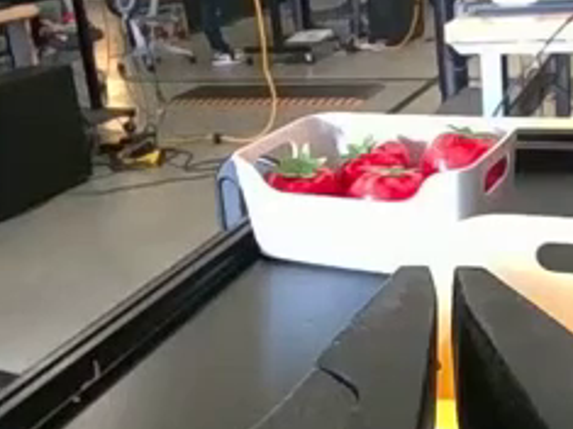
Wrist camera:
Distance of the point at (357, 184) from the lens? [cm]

That's 57.3 cm.

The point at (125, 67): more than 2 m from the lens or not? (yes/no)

Yes

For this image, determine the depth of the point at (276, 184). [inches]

The camera is 24.3 in from the point at (276, 184).

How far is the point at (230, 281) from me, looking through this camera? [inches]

Close to 23.3 in.

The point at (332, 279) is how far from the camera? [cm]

Its depth is about 57.1 cm.

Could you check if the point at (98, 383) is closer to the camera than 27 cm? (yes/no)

No

